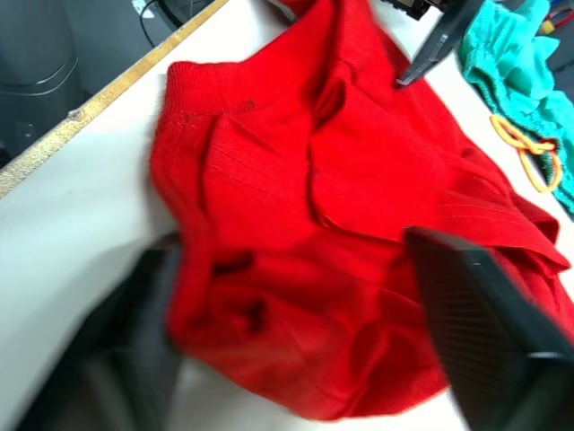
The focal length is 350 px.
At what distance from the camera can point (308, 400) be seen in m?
0.088

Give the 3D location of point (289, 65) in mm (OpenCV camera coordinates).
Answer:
(1, -67, 159)

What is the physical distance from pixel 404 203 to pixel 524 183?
0.233 meters

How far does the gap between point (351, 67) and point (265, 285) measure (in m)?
0.123

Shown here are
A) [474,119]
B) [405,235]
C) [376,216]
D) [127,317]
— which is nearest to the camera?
[127,317]

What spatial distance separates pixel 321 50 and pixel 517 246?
14.0cm

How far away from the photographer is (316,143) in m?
0.147

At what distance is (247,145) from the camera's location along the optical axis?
0.417ft

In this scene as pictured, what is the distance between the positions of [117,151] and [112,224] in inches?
0.96

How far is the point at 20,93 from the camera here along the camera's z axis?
0.310 m

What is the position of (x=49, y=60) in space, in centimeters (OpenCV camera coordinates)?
(-21.0, -13.5, 30.8)

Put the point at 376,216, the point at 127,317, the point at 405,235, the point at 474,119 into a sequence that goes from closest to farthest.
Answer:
the point at 127,317, the point at 405,235, the point at 376,216, the point at 474,119

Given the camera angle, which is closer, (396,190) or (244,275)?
(244,275)

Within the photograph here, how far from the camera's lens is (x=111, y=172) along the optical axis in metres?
0.104

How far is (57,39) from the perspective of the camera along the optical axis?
309mm

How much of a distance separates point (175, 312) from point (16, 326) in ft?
0.126

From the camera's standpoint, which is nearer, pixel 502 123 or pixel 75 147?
pixel 75 147

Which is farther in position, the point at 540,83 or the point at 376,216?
the point at 540,83

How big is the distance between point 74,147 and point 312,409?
9.9cm

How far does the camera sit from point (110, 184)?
10.3 cm

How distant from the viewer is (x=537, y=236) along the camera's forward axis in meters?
0.193

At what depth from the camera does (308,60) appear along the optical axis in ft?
0.536

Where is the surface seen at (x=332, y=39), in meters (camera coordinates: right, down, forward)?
(0.022, -0.086, 0.173)
